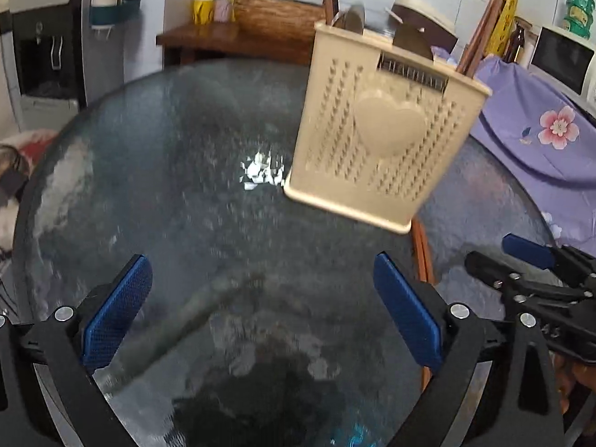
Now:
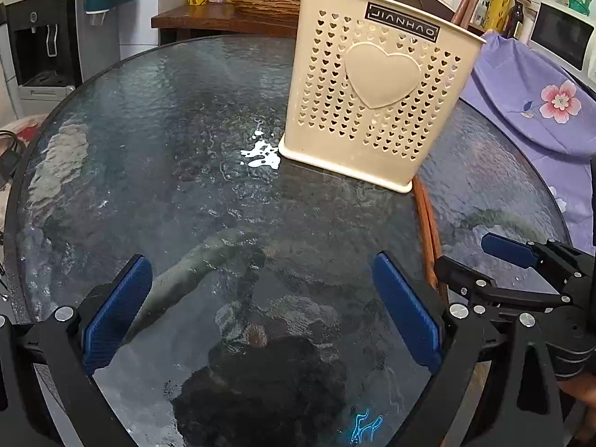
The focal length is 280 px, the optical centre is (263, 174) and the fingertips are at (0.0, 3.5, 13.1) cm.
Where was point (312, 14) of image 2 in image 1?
[324, 62]
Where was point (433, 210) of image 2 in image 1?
[429, 248]
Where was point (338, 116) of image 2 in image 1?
[344, 160]
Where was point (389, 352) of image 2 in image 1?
[383, 383]
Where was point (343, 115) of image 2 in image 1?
[349, 160]
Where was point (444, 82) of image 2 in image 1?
[448, 131]
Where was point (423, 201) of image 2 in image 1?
[420, 241]
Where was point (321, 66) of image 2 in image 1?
[330, 112]
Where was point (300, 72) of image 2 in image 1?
[309, 117]
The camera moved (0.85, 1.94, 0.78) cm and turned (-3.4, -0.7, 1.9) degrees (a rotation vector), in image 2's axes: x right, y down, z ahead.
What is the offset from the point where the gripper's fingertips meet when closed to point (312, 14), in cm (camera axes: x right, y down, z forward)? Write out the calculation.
Match in image 1: (324, 62)
Lens distortion: too large to triangulate
Estimated depth ≈ 16.8 cm
Right of the camera ≈ 3.3 cm
Down from the camera ≈ -11.0 cm
Offset = (right, down, depth) − fingertips = (3.3, -11.0, 16.8) − (0.0, 3.5, 13.1) = (3.3, -14.5, 3.7) cm
Would the fingertips close on that exact spot? no
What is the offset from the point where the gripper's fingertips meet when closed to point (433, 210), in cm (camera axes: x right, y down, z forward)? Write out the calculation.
Match in image 1: (429, 248)
Lens distortion: too large to triangulate
Estimated depth ≈ 22.6 cm
Right of the camera ≈ 15.9 cm
Down from the camera ≈ 3.3 cm
Offset = (right, down, depth) − fingertips = (15.9, 3.3, 22.6) − (0.0, 3.5, 13.1) = (15.9, -0.2, 9.5) cm
Would the fingertips close on that exact spot? no
